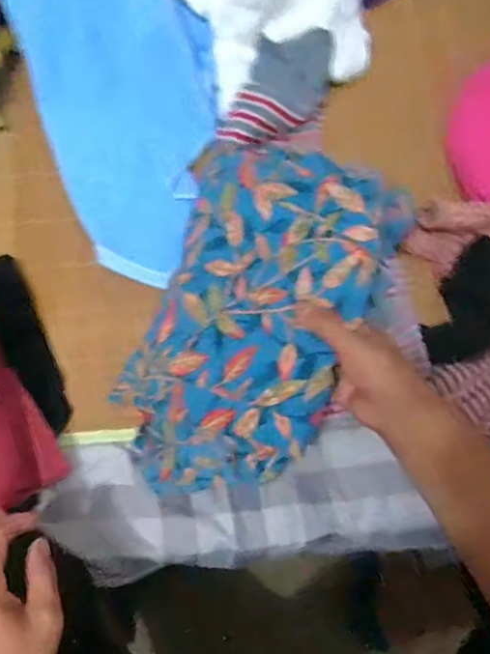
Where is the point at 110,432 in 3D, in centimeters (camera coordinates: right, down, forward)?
(-13.8, 10.8, 56.7)

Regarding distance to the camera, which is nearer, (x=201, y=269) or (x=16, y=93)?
(x=201, y=269)

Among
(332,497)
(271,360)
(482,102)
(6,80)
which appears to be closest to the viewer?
(271,360)

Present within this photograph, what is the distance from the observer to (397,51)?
81.8 cm

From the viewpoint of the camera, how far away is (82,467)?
55.5cm

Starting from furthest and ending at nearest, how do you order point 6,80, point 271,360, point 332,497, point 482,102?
1. point 482,102
2. point 6,80
3. point 332,497
4. point 271,360

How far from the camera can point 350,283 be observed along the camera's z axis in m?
0.522

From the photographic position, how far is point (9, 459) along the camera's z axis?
1.551ft

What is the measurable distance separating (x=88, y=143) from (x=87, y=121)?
0.082 ft

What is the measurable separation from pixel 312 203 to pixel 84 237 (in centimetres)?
26.0

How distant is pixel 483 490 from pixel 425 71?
1.950 feet

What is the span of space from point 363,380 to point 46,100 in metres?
0.467

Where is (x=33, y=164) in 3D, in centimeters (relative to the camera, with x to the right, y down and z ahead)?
(-24.1, -18.2, 63.9)

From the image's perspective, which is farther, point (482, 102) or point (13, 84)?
point (482, 102)

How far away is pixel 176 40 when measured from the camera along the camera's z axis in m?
0.658

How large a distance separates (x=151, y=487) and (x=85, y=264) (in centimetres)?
25.3

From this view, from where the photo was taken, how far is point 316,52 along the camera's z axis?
0.671 metres

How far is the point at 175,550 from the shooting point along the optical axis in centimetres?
53.9

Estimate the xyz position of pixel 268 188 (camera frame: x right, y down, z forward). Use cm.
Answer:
(1.9, -12.6, 54.3)

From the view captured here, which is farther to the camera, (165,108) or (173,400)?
(165,108)

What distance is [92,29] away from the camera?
0.639 metres

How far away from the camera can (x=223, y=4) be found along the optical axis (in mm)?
682

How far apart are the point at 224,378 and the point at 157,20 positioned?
417 mm
